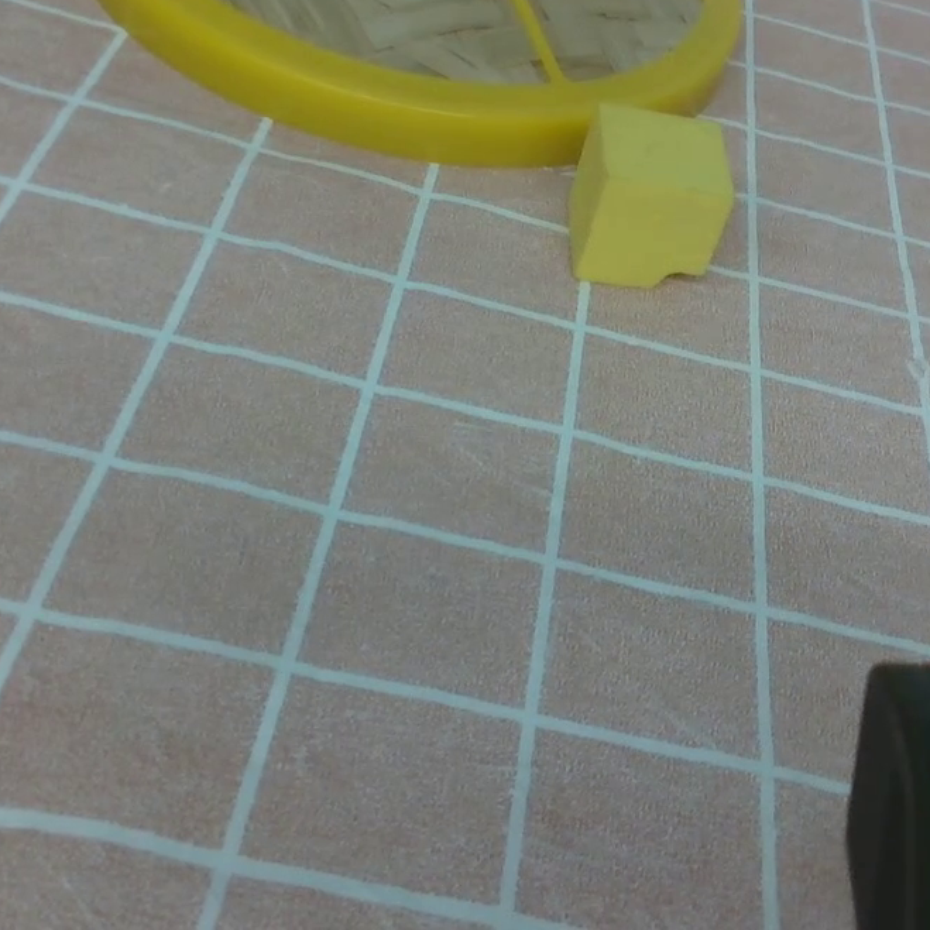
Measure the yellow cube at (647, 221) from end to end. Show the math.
Actual span ~ 4.7 cm
Endpoints: (636, 287), (666, 114)
Span in pixels = sqrt((666 - 636)**2 + (287 - 114)**2) = 176 px
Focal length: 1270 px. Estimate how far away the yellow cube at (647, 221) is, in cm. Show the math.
Distance from the camera = focal length * actual span / span in pixels = 1270 * 4.7 / 176 = 33.9 cm
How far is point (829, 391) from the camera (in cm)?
33.7
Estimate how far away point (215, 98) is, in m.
0.357
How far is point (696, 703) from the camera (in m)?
0.258
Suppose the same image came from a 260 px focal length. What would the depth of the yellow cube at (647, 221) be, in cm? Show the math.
Distance from the camera = focal length * actual span / span in pixels = 260 * 4.7 / 176 = 6.9 cm
